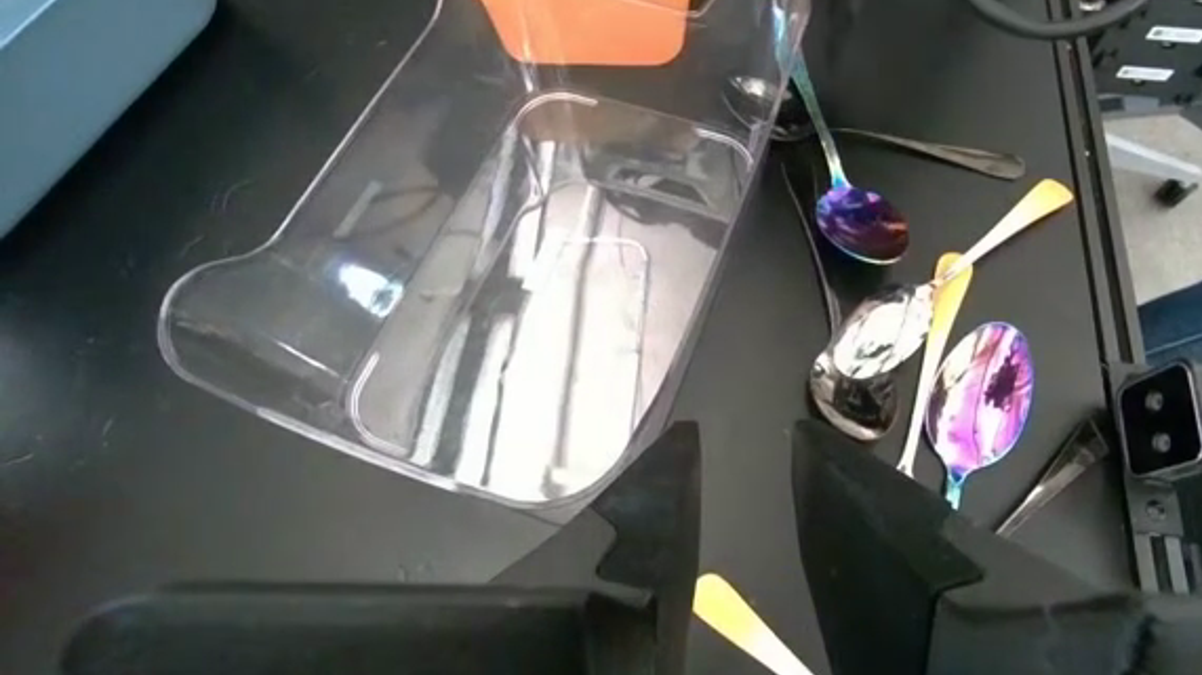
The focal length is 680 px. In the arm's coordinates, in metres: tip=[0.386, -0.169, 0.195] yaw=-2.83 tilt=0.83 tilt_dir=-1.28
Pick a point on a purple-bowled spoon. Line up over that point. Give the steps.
Purple-bowled spoon: pixel (979, 390)
Going straight down, the gripper lands at: (693, 597)
Error right in the picture ≈ 0.129 m
Error up in the picture ≈ 0.084 m
Picture right, in the arm's axes = (cos(yaw), sin(yaw)) = (cos(-2.83), sin(-2.83)) = (-0.952, -0.307)
Picture up, in the arm's axes = (-sin(yaw), cos(yaw)) = (0.307, -0.952)
Move = error right · picture right + error up · picture up = 0.129 · (-0.952, -0.307) + 0.084 · (0.307, -0.952) = (-0.097, -0.120) m
Target = tip + move = (0.386, -0.169) + (-0.097, -0.120) = (0.289, -0.289) m
Length of the move = √((-0.097)² + (-0.120)²) = 0.154 m
Lined up to begin with (within 0.02 m)? 0.154 ≥ 0.02, so no
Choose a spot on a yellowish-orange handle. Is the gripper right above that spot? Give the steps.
Yellowish-orange handle: pixel (737, 627)
Going straight down, the gripper lands at: (693, 597)
Error right in the picture ≈ 0.019 m
Error up in the picture ≈ -0.012 m
Picture right, in the arm's axes = (cos(yaw), sin(yaw)) = (cos(-2.83), sin(-2.83)) = (-0.952, -0.307)
Picture up, in the arm's axes = (-sin(yaw), cos(yaw)) = (0.307, -0.952)
Move = error right · picture right + error up · picture up = 0.019 · (-0.952, -0.307) + (-0.012) · (0.307, -0.952) = (-0.022, 0.006) m
Target = tip + move = (0.386, -0.169) + (-0.022, 0.006) = (0.364, -0.163) m
Length of the move = √((-0.022)² + 0.006²) = 0.023 m
Lined up (within 0.02 m)? 0.023 ≥ 0.02, so no
